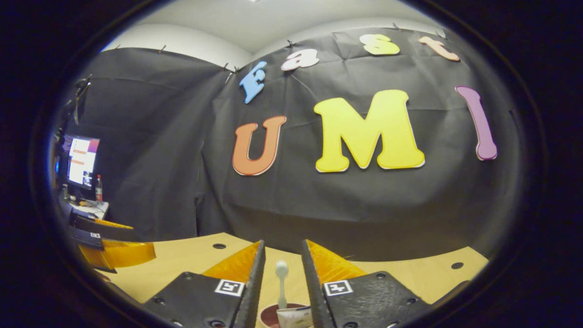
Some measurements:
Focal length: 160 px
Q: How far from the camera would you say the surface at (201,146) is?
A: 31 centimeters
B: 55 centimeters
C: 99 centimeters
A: C
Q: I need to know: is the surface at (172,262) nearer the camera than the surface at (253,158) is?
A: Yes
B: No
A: A
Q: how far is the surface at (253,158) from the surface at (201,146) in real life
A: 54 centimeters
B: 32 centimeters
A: A
